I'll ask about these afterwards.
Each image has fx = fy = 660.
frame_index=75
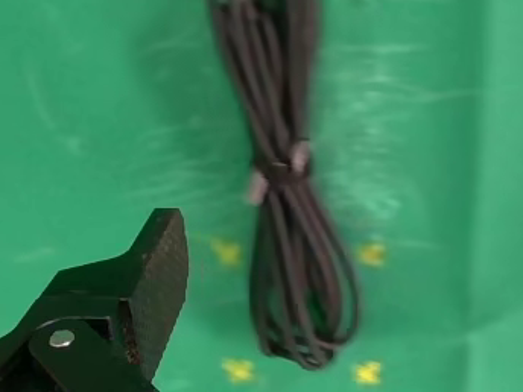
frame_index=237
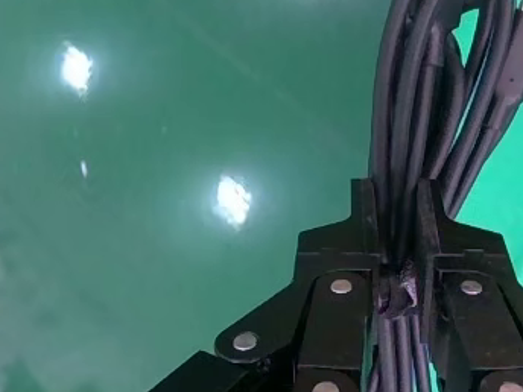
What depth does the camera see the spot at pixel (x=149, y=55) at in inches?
22.8
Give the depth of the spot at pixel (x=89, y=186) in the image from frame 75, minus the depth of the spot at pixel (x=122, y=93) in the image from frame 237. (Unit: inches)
-13.2
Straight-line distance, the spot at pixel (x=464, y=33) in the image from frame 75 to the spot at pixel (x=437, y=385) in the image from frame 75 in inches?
6.3
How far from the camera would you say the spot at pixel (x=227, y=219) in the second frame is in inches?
22.9
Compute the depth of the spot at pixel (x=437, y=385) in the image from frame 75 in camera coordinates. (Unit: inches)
11.8
